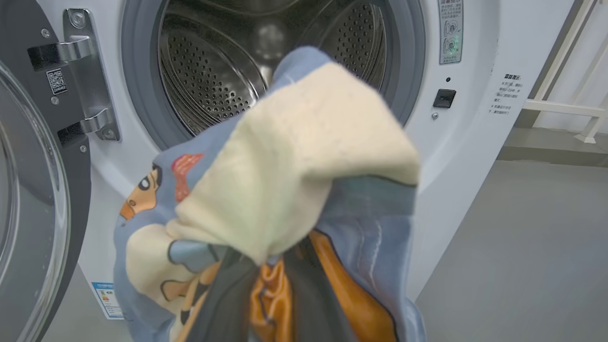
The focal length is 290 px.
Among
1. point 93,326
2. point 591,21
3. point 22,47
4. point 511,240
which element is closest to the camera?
point 22,47

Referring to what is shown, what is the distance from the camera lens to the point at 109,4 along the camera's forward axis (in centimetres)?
24.6

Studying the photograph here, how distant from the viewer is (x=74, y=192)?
26.1 cm

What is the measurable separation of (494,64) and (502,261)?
63.9 centimetres

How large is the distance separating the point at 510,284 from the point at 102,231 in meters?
0.84

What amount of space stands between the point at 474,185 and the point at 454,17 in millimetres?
215

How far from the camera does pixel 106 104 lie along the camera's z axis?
289 millimetres

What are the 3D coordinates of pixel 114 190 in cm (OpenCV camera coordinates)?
(-22.8, 2.5, 33.6)

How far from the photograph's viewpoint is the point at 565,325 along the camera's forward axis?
24.72 inches

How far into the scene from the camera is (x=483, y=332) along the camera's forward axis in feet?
1.93

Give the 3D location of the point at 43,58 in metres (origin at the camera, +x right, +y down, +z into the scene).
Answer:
(-0.207, -0.090, 0.212)

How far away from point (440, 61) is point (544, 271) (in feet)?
2.38

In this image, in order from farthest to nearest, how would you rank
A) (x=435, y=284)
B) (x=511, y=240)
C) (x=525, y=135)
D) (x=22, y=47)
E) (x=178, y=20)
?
(x=525, y=135) > (x=511, y=240) > (x=435, y=284) > (x=178, y=20) > (x=22, y=47)

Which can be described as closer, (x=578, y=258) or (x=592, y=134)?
(x=578, y=258)

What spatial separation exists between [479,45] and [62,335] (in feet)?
2.46

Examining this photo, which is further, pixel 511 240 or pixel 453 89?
pixel 511 240

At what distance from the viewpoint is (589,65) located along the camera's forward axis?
121.5 cm

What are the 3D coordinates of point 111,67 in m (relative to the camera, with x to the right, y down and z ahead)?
(-0.192, -0.103, 0.275)

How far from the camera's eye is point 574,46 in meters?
1.19

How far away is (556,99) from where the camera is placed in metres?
1.31

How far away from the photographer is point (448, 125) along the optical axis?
1.206ft

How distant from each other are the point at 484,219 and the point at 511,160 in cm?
54.2

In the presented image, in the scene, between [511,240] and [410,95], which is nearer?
[410,95]
